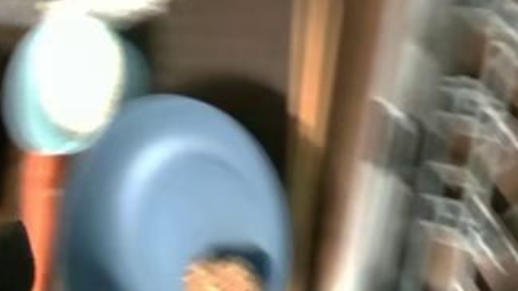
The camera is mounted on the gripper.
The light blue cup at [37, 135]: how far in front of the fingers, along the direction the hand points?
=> about 312 mm
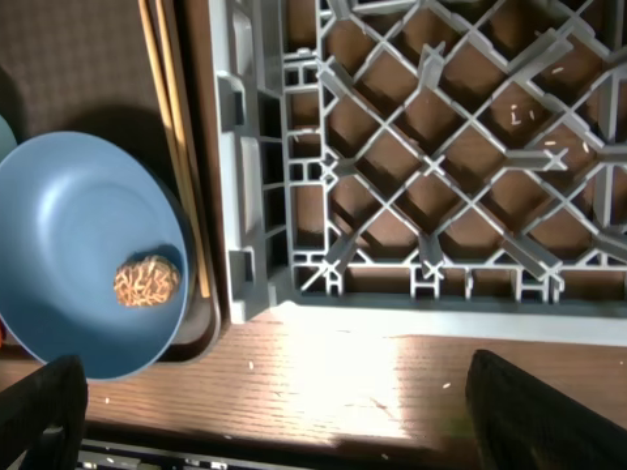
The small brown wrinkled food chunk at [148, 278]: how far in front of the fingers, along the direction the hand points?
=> about 225 mm
